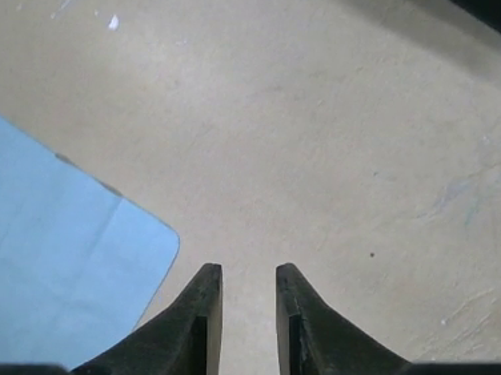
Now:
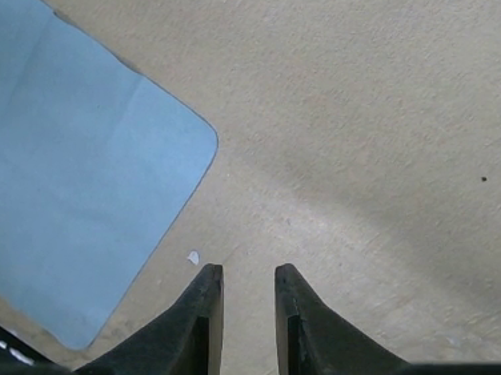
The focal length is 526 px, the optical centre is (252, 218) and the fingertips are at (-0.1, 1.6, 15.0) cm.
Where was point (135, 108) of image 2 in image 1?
[116, 220]
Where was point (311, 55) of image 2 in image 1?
[242, 176]
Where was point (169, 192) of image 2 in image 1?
[144, 282]
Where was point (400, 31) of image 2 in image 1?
[301, 157]
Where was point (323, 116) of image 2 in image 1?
[254, 218]
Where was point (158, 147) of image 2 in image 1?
[134, 248]
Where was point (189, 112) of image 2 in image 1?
[158, 221]
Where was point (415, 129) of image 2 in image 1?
[319, 223]
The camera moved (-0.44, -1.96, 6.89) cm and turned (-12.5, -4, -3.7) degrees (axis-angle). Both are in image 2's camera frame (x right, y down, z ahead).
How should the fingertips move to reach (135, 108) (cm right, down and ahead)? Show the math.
Match in image 1: (116, 220)
Lens distortion: small
Corrected for the turn = (116, 220) rotated by (12.5, 4, 3.7) degrees = (156, 97)
Disparity in x = 156 − 135 = 21 px
Pixels from centre = 156 − 252 = -96 px
Depth = (focal length × move right − pixels from centre × move ahead) ÷ disparity = (526 × (-0.44) − (-96) × 6.89) ÷ 21 = (-231.44 − (-661.44)) ÷ 21 = 430 ÷ 21 = 20.5 cm
Right of the camera = (x − centre x) × depth ÷ focal length = (135 − 252) × 20.5 ÷ 526 = -4.6 cm
Down from the camera = (y − centre y) × depth ÷ focal length = (108 − 218) × 20.5 ÷ 526 = -4.3 cm
From the fingertips = (right, down, depth) − fingertips = (-4.6, -4.3, 20.5) − (-0.1, 1.6, 15.0) = (-4.5, -5.9, 5.5) cm
Between the fingers? no
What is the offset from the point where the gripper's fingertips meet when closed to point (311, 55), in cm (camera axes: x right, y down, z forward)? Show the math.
Match in image 1: (242, 176)
Lens distortion: small
Corrected for the turn = (242, 176) rotated by (12.5, 4, 3.7) degrees = (286, 57)
Disparity in x = 286 − 311 = -25 px
Pixels from centre = 286 − 252 = 34 px
Depth = (focal length × move right − pixels from centre × move ahead) ÷ disparity = (526 × (-0.44) − 34 × 6.89) ÷ (-25) = (-231.44 − 234.26) ÷ (-25) = -465.7 ÷ (-25) = 18.6 cm
Right of the camera = (x − centre x) × depth ÷ focal length = (311 − 252) × 18.6 ÷ 526 = 2.1 cm
Down from the camera = (y − centre y) × depth ÷ focal length = (55 − 218) × 18.6 ÷ 526 = -5.8 cm
From the fingertips = (right, down, depth) − fingertips = (2.1, -5.8, 18.6) − (-0.1, 1.6, 15.0) = (2.2, -7.4, 3.6) cm
Between the fingers? no
